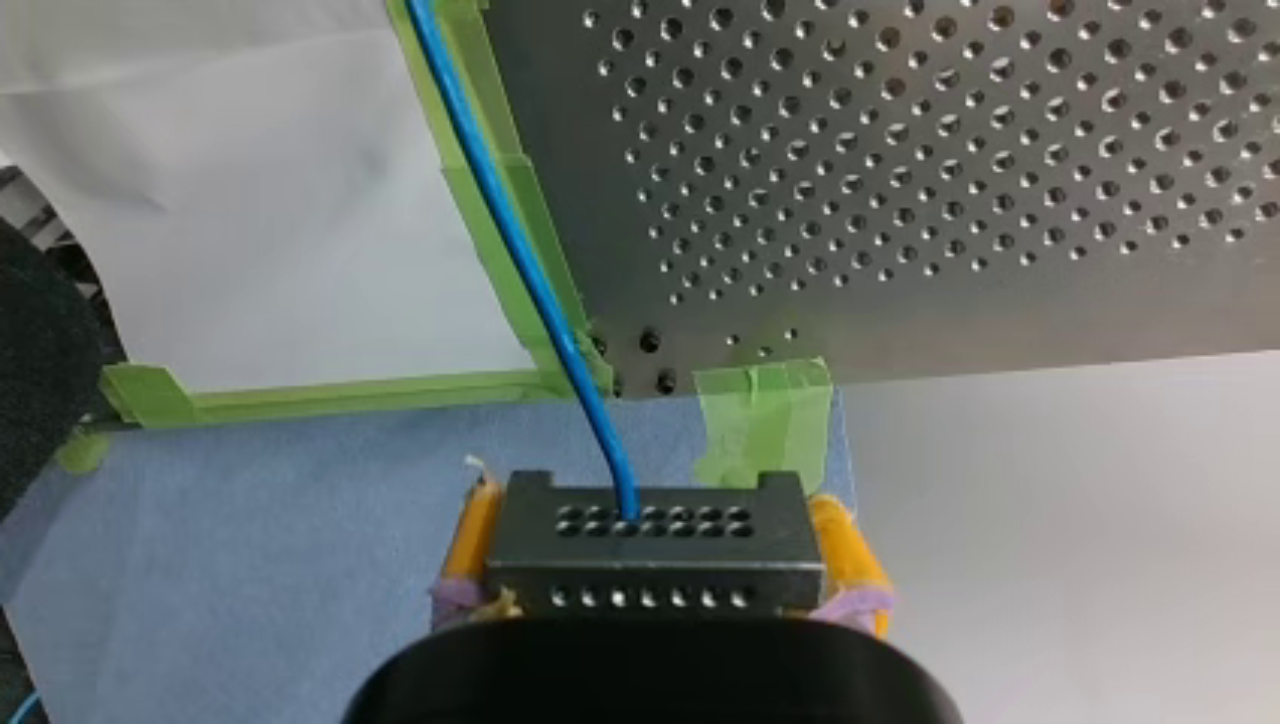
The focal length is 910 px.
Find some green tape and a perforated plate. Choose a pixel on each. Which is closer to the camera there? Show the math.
Green tape: at (765, 402), depth ≈ 48.9 cm
Perforated plate: at (904, 188), depth ≈ 39.0 cm
Depths: 39.0 < 48.9
Answer: perforated plate
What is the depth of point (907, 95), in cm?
36.0
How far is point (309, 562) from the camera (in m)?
0.68
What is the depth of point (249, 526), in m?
0.67
